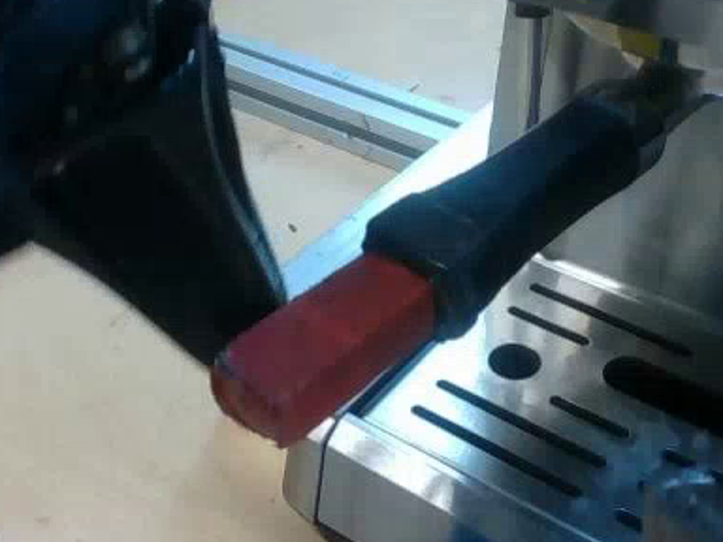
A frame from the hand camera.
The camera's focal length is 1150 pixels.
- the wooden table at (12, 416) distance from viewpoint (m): 0.50
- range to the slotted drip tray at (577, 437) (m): 0.39
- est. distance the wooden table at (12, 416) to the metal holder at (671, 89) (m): 0.32
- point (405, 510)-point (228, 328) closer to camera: point (228, 328)
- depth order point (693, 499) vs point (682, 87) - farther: point (682, 87)
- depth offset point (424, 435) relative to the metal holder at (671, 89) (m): 0.10
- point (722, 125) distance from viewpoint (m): 0.39
